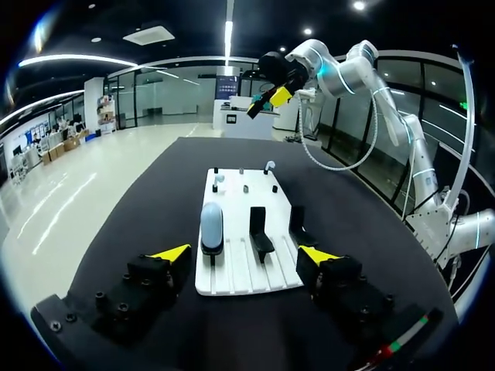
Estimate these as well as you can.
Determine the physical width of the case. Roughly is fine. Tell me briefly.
About 24 millimeters across.
